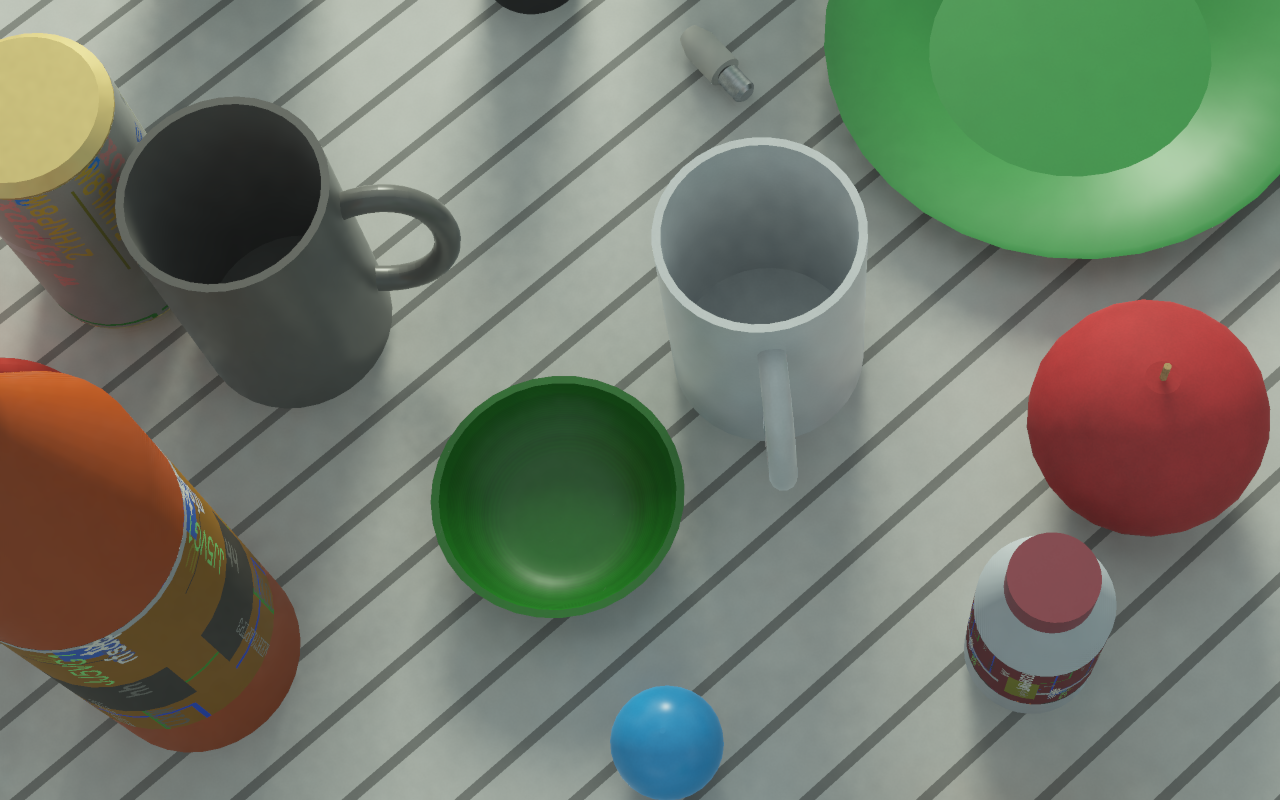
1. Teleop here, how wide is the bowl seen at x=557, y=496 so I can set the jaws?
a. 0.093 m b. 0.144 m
a.
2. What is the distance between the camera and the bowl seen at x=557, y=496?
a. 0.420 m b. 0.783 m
b.
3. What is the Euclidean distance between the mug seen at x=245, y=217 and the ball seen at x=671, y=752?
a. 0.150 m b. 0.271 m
b.
